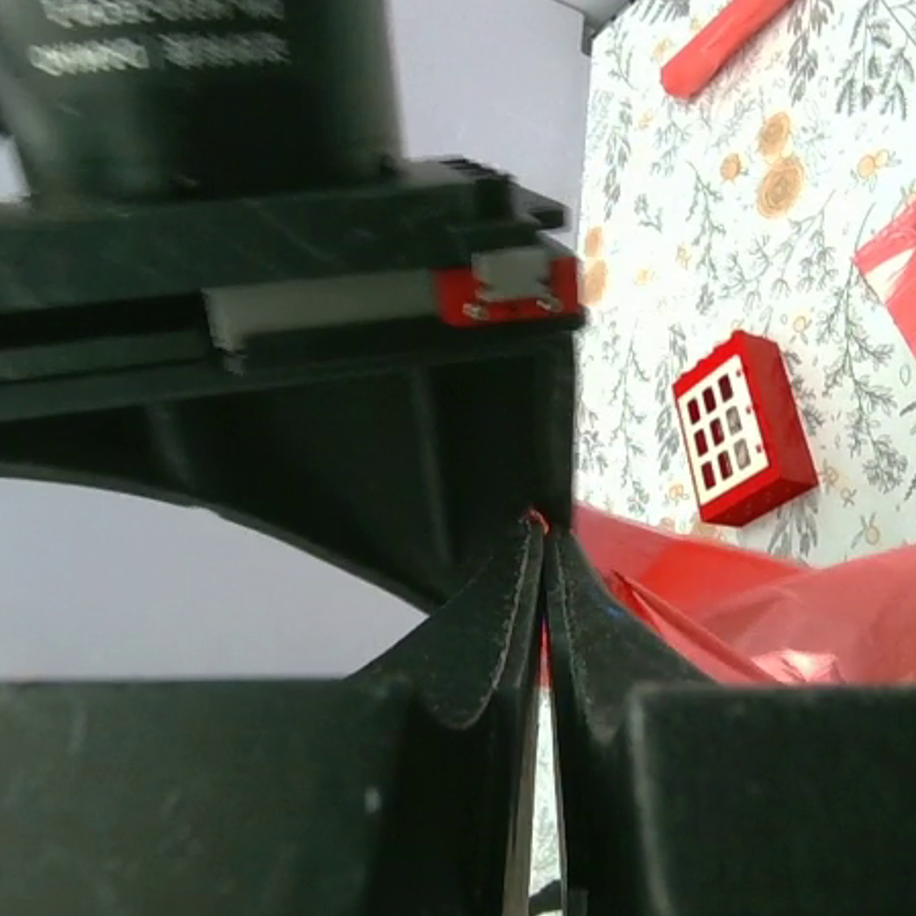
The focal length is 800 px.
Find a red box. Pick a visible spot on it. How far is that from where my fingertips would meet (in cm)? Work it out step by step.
Where the fingertips would meet: pixel (545, 541), depth ≈ 14.9 cm
Red box: pixel (739, 421), depth ≈ 45.4 cm
Ahead = object depth − fingertip depth = 45.4 − 14.9 = 30.5 cm
Right of the fingertips ≈ 10.7 cm
Down from the fingertips ≈ -3.1 cm
Distance = √(ahead² + right² + down²) = √(30.5² + 10.7² + (-3.1)²) = 32.5 cm
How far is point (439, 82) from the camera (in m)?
0.687
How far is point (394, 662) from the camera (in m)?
0.082
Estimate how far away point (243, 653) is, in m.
0.548
